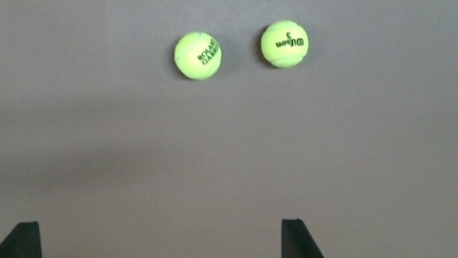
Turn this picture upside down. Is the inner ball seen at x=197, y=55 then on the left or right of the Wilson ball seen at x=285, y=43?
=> right
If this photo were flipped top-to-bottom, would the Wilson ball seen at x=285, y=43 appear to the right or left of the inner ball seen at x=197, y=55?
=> right
